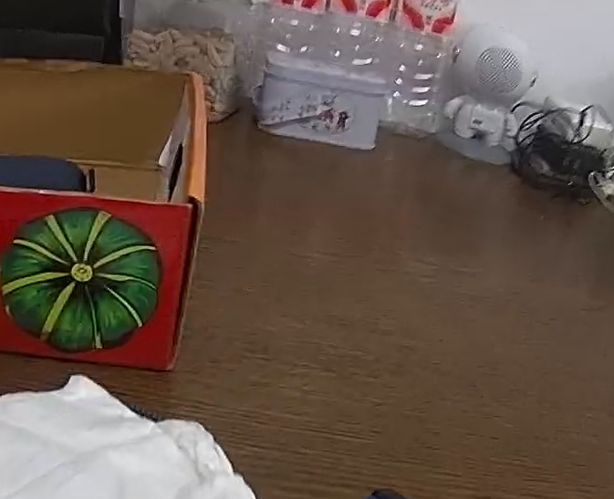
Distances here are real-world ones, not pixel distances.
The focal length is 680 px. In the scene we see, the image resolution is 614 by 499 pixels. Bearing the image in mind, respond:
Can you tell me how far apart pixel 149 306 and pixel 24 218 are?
55 mm

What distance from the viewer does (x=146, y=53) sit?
558 millimetres

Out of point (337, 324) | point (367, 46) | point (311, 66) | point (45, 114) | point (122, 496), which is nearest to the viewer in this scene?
point (122, 496)

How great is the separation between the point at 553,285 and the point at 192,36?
0.343 m

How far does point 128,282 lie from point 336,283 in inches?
5.65

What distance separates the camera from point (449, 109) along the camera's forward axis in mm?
680

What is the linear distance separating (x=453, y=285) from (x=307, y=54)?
0.326 m

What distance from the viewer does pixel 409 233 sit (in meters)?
0.437

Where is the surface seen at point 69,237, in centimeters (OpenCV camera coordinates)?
(-8.0, -0.5, 22.0)

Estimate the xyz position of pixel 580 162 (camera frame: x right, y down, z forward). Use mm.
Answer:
(279, -91, 643)

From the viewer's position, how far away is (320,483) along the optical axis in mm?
221

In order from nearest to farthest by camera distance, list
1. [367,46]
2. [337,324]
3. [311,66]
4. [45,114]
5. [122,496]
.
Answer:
[122,496] < [337,324] < [45,114] < [311,66] < [367,46]

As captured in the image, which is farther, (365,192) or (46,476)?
(365,192)

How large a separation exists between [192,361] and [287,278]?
0.307 feet

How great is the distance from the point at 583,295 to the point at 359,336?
0.190 metres

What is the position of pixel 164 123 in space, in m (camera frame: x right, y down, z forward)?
(-0.090, -0.083, 0.432)

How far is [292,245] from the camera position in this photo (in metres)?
0.382

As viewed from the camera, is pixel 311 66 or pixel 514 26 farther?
pixel 514 26

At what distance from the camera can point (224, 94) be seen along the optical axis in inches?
22.51

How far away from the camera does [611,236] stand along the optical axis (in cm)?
54.4

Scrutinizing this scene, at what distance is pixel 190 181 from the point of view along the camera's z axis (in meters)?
0.242

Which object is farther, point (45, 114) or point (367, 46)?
point (367, 46)

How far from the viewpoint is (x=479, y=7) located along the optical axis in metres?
0.664
